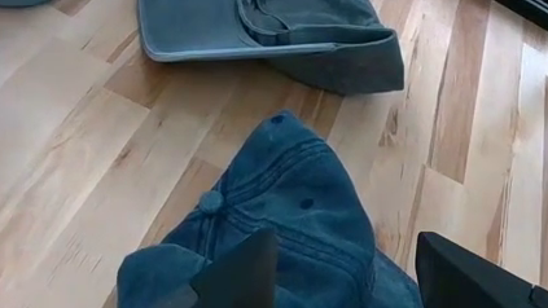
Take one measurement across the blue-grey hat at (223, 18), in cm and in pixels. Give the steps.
Real size ~ 21.7 cm
Opposite edges: (140, 18), (377, 18)
Size in the image = 377 - 140 = 237 px
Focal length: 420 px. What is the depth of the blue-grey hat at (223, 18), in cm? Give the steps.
Distance = focal length * real size / size in the image = 420 * 21.7 / 237 = 38.5 cm
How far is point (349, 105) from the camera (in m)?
0.38
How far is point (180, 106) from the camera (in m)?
0.32
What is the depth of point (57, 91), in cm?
29.6
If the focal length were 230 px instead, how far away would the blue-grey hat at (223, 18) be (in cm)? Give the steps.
Distance = focal length * real size / size in the image = 230 * 21.7 / 237 = 21.1 cm
